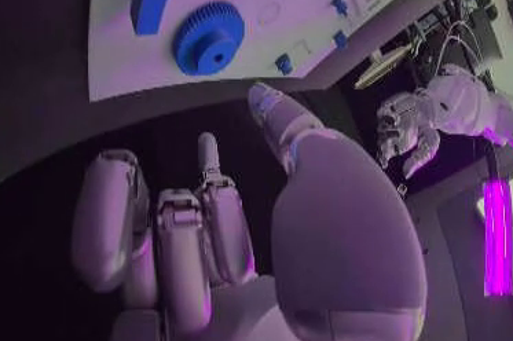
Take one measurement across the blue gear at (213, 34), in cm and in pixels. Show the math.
Physical span ≈ 5.7 cm
Endpoints: (180, 68), (237, 11)
Span in the image = √((237 - 180)² + (68 - 11)²) = 81 px
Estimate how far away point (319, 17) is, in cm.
20.1
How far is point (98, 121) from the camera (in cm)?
14.4
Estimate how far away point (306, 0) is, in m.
0.159
